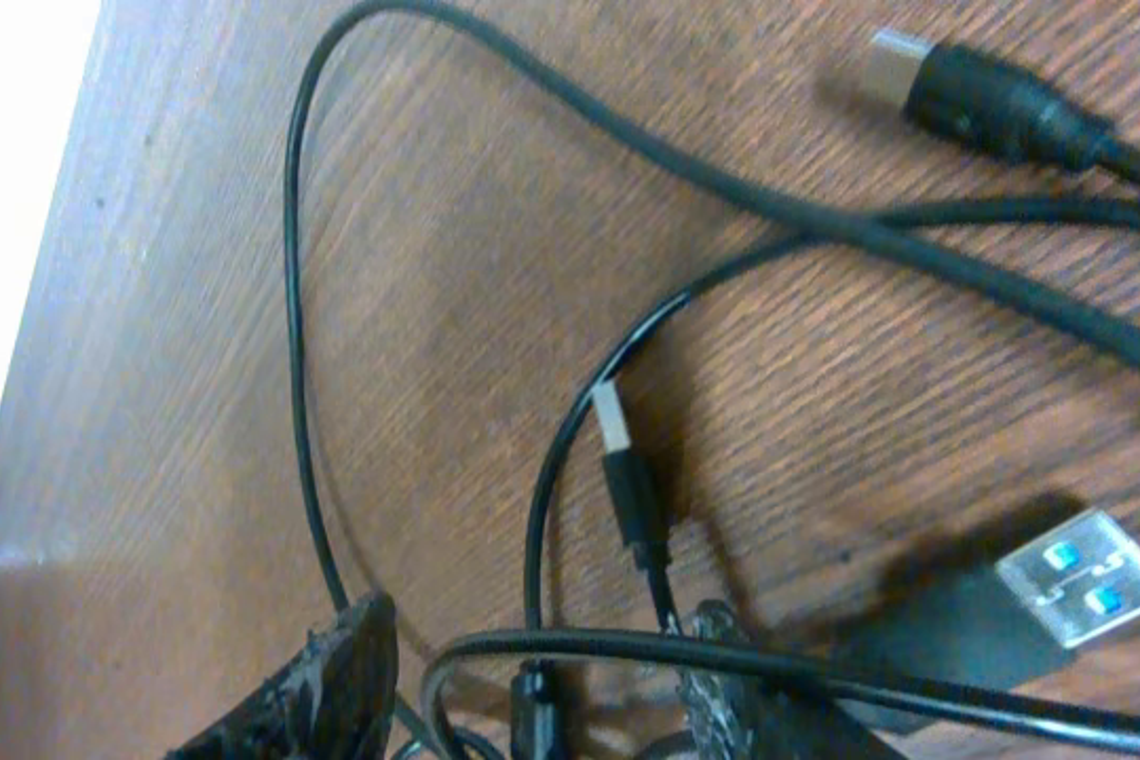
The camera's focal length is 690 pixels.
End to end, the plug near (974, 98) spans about 0.034 m.
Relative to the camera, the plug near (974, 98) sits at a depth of 0.082 m.
